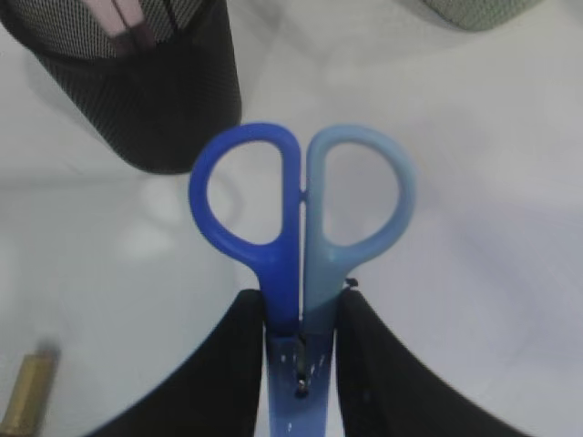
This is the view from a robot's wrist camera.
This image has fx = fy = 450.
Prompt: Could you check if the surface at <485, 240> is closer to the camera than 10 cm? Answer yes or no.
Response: no

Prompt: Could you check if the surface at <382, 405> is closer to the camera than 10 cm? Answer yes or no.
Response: yes

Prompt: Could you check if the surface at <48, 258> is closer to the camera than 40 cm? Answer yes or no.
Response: yes

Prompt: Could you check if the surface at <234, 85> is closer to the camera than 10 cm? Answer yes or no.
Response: no

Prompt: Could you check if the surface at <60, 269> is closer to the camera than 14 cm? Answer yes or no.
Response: no

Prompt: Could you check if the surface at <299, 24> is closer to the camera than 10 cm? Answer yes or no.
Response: no

